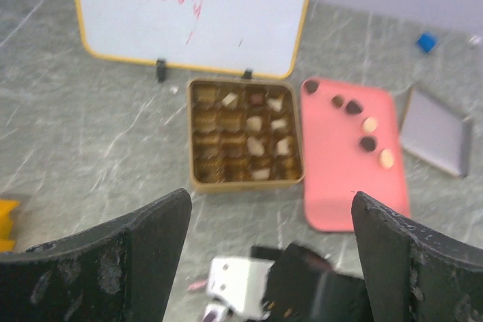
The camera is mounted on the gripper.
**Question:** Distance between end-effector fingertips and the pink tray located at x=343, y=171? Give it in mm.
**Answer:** ~445 millimetres

